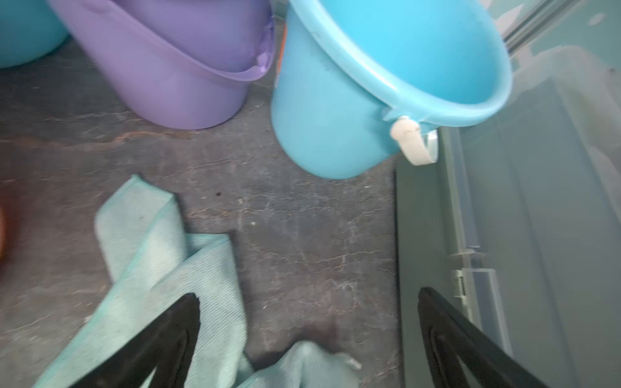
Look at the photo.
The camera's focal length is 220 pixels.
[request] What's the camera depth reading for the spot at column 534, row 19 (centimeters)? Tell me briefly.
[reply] Somewhere near 39.6 cm.
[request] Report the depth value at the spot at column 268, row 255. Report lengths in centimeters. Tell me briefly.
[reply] Roughly 25.9 cm from the viewpoint.
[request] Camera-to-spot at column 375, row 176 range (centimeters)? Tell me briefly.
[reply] That's 35.2 cm.
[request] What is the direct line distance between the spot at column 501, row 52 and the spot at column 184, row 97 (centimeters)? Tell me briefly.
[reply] 31.7 cm or so.
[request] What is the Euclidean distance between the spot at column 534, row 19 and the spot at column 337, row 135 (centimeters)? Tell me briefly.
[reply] Roughly 49.0 cm.
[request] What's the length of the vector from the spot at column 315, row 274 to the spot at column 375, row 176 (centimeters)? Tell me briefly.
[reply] My estimate is 17.6 cm.
